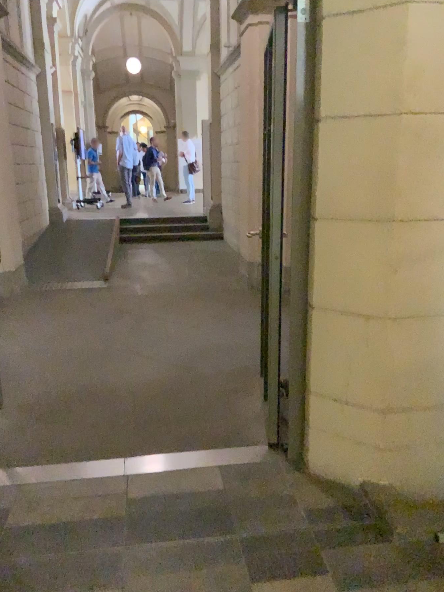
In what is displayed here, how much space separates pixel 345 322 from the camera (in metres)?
2.32

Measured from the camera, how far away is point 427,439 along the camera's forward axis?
7.82 feet

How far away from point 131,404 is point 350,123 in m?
2.13

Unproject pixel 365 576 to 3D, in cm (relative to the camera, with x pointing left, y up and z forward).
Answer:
(-52, -102, 194)

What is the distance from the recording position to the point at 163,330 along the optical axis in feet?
15.6

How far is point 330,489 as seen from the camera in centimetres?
245

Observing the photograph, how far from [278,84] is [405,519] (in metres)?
2.21

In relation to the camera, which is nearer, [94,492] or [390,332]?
[390,332]

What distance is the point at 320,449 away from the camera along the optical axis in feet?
8.40

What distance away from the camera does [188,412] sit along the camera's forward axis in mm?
3236

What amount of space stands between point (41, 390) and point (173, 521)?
1665 mm

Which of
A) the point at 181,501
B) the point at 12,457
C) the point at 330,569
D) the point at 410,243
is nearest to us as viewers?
the point at 330,569

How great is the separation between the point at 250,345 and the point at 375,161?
8.34 ft

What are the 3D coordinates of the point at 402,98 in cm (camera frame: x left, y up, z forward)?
(-68, 74, 201)

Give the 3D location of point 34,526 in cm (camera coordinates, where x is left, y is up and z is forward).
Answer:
(78, -96, 222)

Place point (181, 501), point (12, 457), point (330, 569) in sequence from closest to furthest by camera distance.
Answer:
1. point (330, 569)
2. point (181, 501)
3. point (12, 457)

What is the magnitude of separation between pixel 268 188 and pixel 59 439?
1879mm

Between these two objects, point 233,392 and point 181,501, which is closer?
point 181,501

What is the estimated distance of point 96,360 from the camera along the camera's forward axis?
408 cm

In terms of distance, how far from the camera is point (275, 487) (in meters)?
2.49

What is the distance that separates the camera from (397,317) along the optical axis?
222cm

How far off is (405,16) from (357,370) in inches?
55.3

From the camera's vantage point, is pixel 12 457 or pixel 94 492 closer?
pixel 94 492
